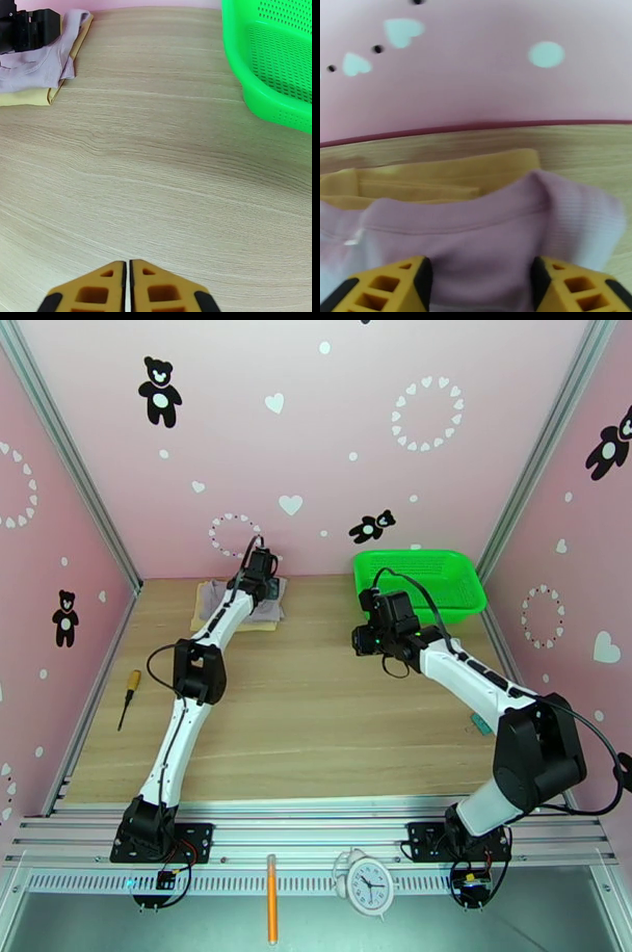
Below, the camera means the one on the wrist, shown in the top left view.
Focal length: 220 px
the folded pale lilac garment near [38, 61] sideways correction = 6in to the left
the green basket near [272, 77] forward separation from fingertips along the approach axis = 8in
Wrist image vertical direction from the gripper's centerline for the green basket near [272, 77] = up
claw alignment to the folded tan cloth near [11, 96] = 8in to the left, 1in up
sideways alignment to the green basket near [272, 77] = 8in to the right
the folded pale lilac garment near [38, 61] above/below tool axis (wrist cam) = 4in up
